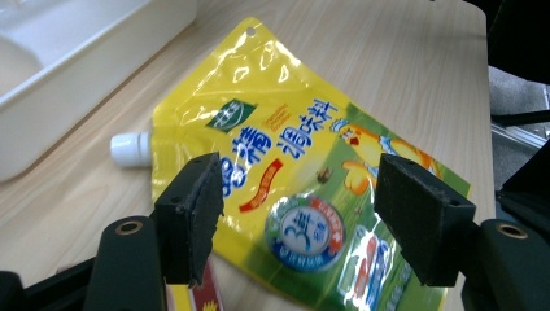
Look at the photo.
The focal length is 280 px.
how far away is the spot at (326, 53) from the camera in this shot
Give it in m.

Approx. 0.272 m

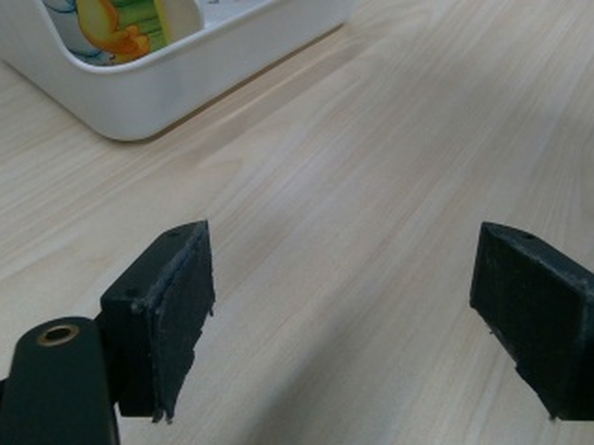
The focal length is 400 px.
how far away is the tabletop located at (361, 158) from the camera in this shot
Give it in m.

Approx. 0.226 m

